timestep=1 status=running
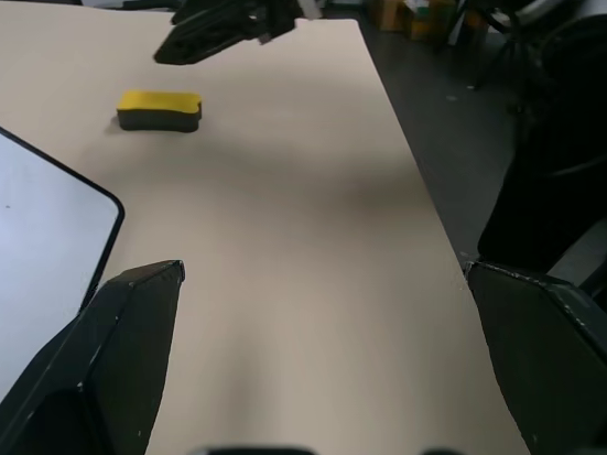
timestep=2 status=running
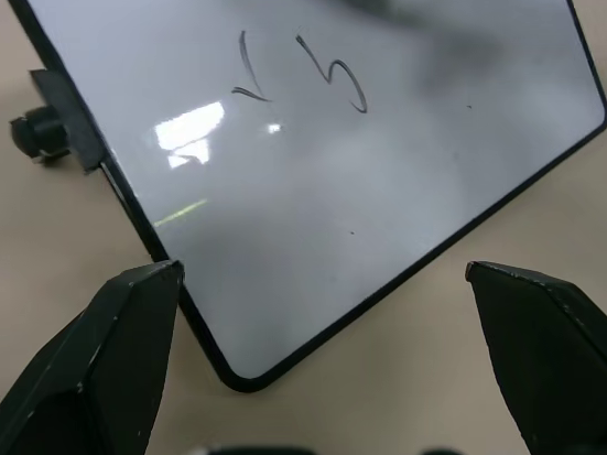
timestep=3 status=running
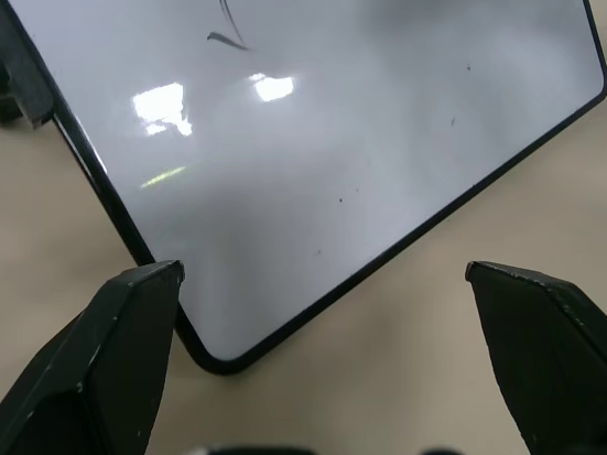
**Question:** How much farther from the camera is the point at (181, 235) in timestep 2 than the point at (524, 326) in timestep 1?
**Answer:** 68 mm

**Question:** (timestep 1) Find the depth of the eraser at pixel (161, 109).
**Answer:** 358 mm

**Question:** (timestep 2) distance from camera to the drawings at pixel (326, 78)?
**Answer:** 176 mm

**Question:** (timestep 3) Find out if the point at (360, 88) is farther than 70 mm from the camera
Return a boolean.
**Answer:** true

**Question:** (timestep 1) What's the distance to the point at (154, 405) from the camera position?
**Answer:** 78 mm

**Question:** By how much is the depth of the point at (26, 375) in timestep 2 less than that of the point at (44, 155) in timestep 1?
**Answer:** 190 mm

